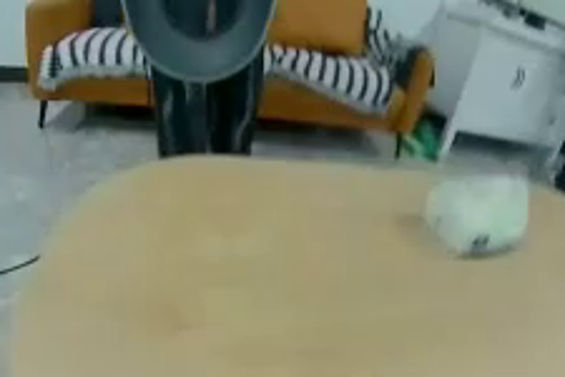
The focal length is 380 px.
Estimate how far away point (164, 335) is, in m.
0.31
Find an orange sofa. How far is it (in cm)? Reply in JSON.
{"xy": [342, 31], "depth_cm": 187.2}
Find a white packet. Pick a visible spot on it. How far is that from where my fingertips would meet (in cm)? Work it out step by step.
Where the fingertips would meet: at (363, 365), depth ≈ 11.0 cm
White packet: at (478, 212), depth ≈ 49.7 cm
Ahead = object depth - fingertip depth = 49.7 - 11.0 = 38.7 cm
Right of the fingertips ≈ 18.4 cm
Down from the fingertips ≈ -2.4 cm
Total distance = √(ahead² + right² + down²) = √(38.7² + 18.4² + (-2.4)²) = 42.9 cm
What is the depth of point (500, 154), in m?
2.35
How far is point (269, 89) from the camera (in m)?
1.56
